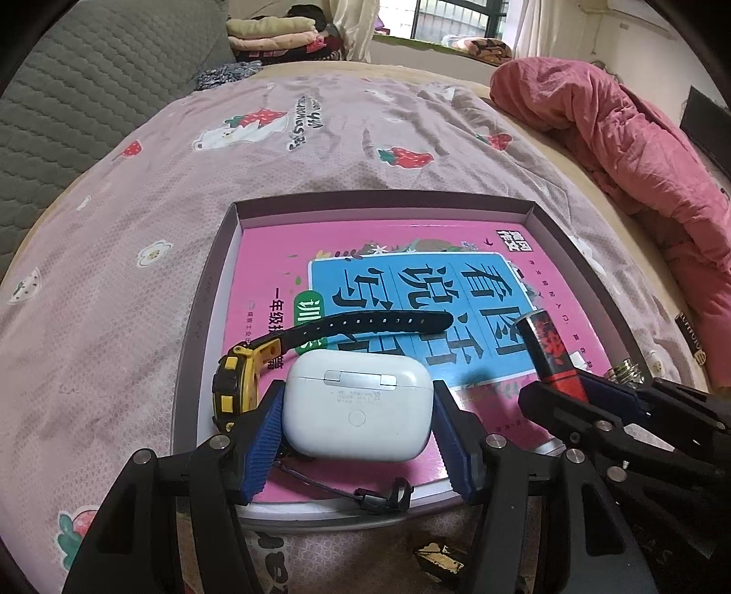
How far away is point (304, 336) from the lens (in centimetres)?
14.9

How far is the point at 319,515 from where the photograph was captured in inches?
4.16

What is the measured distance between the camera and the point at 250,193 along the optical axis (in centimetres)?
25.1

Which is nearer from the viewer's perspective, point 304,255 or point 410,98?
point 304,255

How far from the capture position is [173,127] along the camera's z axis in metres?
0.361

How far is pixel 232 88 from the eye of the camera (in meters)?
0.517

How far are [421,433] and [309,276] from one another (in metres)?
0.139

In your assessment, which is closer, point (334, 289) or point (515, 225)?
point (334, 289)

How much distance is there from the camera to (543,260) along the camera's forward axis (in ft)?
0.757

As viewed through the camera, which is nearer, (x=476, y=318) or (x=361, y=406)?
(x=361, y=406)

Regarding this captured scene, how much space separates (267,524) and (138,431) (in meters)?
0.100

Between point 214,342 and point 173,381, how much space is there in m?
0.038

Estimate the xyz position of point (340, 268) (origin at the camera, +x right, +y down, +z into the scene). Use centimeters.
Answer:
(-1.5, -3.2, 20.6)

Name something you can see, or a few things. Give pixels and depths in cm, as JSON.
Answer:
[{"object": "earbud case", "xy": [357, 406], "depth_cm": 9.8}]

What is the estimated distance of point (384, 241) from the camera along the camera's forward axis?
0.227 metres

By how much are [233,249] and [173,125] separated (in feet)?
1.443

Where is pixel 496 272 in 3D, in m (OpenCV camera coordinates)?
(0.114, -0.034, 0.216)

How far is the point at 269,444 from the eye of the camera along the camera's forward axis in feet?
0.286
